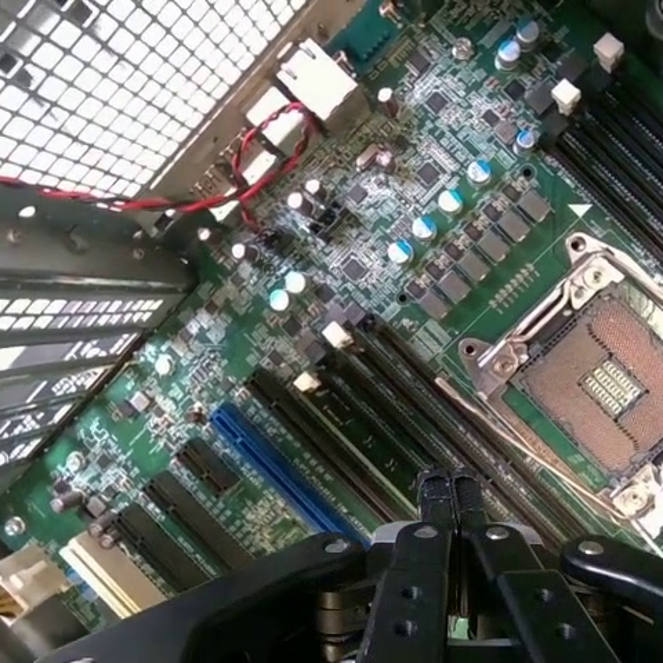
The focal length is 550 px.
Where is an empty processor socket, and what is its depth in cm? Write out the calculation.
Location: (625, 386)
Opposite edges: (565, 431), (660, 338)
Size in the image = √((660 - 565)² + (431 - 338)²) = 133 px
Physical size ≈ 4.9 cm
Depth = focal length × physical size / size in the image = 550 × 4.9 / 133 = 20.3 cm
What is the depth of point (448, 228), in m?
0.207
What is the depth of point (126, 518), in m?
0.217
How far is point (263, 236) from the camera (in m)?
0.194
